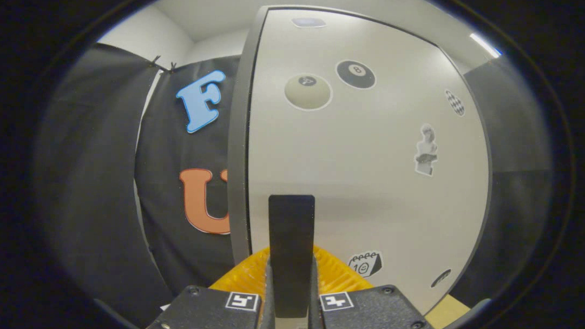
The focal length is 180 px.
<question>Estimate, in the real 3D scene, the distance from the flat black handle at pixel (291, 235) to the point at (372, 117). Use centimeters.</question>
<answer>~14 cm.</answer>
<question>Find the depth of the point at (281, 235). Use centimeters.</question>
<answer>~11 cm.</answer>
<question>Tell me: the white shoe cabinet door at pixel (360, 186) or the flat black handle at pixel (291, 235), which is nearer the camera?</question>
<answer>The flat black handle.</answer>
<question>Say which is nearer to the lens: the point at (324, 151) or the point at (208, 136).</question>
<answer>The point at (324, 151).</answer>
<question>How far is the point at (196, 169) beyond the point at (328, 107) as seen from the camera? Use centimeters.</question>
<answer>~51 cm.</answer>
<question>Is the point at (372, 117) at less than 20 cm from the camera? (Y/N)</question>
<answer>Y.</answer>
<question>What's the camera's distance to the point at (413, 130)? Use centimeters.</question>
<answer>~16 cm.</answer>
